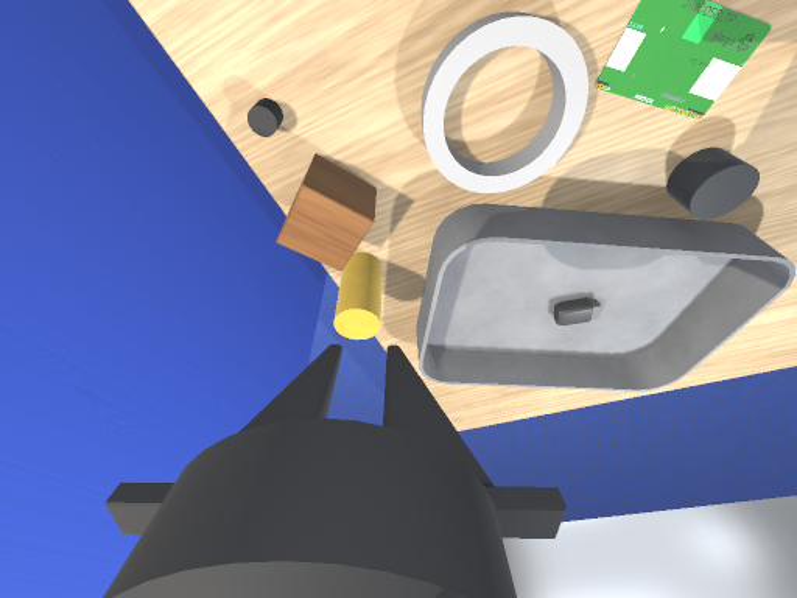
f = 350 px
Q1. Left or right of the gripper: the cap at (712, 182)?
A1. Looks like right.

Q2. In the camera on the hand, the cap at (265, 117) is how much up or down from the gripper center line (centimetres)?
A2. I'd say 9.2 cm up.

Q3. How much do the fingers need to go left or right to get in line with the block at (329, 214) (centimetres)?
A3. Close to 3.2 cm left.

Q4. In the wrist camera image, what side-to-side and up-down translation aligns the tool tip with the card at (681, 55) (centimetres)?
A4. 19.2 cm right and 12.7 cm up, then it's aligned.

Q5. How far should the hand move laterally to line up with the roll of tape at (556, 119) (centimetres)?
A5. From here, 11.9 cm right.

